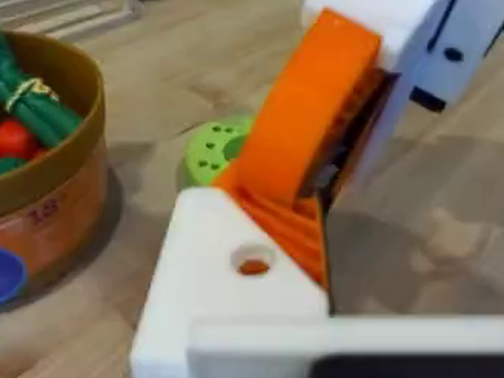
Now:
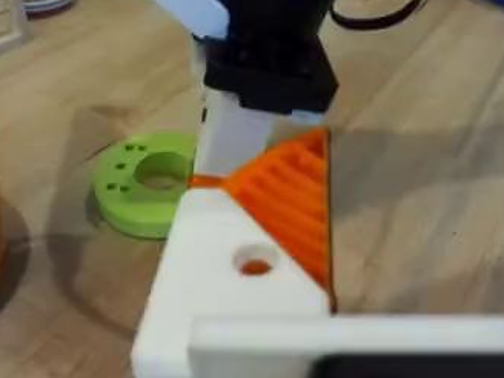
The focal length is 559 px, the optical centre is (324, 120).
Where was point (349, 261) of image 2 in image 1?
[418, 265]
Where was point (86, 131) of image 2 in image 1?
[181, 108]
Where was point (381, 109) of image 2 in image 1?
[463, 122]
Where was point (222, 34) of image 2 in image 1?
hidden
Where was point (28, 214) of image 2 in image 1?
[125, 177]
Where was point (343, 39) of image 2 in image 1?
hidden
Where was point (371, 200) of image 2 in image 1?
[445, 209]
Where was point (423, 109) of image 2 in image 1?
out of view
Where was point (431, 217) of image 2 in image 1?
out of view
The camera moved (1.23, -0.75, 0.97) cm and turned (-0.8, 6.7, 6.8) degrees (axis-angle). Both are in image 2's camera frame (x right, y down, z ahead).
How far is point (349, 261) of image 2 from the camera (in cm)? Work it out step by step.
In image 1: (418, 265)
Lens distortion: small
Without the rotation = (418, 265) rotated by (0.8, -6.7, -6.8) degrees = (367, 247)
Disparity in x = 367 − 349 = 18 px
Pixels from centre = 367 − 324 = 43 px
Depth = (focal length × move right − pixels from centre × move ahead) ÷ disparity = (559 × 1.23 − 43 × 0.97) ÷ 18 = (687.57 − 41.71) ÷ 18 = 645.86 ÷ 18 = 35.9 cm
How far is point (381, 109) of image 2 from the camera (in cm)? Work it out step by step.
In image 1: (463, 122)
Lens distortion: small
Without the rotation = (463, 122) rotated by (0.8, -6.7, -6.8) degrees = (394, 102)
Disparity in x = 394 − 381 = 13 px
Pixels from centre = 394 − 324 = 70 px
Depth = (focal length × move right − pixels from centre × move ahead) ÷ disparity = (559 × 1.23 − 70 × 0.97) ÷ 13 = (687.57 − 67.9) ÷ 13 = 619.67 ÷ 13 = 47.7 cm
